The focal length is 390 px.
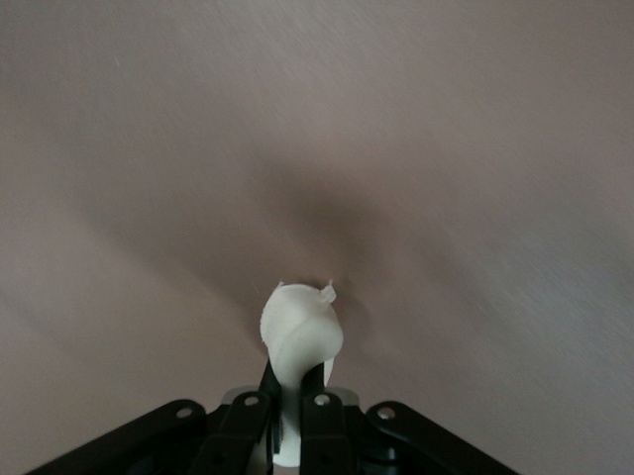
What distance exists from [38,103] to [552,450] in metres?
0.28

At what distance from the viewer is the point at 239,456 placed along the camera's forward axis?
3.38 inches

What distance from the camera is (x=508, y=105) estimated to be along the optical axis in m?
0.14

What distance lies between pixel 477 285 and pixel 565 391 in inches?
2.55

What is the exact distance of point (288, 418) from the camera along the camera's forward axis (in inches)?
5.28

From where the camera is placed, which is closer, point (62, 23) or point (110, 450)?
point (110, 450)

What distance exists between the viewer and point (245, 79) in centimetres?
14.7

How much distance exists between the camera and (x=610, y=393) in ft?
0.54

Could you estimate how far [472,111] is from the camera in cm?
13.9

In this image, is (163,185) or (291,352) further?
(163,185)

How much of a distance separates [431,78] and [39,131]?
16.6 cm

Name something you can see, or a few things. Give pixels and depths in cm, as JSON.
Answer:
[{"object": "bun", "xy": [300, 327], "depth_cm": 13.8}]

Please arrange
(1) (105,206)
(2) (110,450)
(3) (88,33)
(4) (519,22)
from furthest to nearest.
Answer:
(1) (105,206)
(3) (88,33)
(4) (519,22)
(2) (110,450)

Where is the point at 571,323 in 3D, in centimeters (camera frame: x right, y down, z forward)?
(10.4, 3.4, 15.8)

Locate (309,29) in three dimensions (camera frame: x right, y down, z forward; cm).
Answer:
(-0.4, -7.7, 13.9)

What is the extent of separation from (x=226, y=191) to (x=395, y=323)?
9.3 centimetres

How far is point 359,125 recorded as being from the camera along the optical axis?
0.480ft

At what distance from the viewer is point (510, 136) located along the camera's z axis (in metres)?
0.14
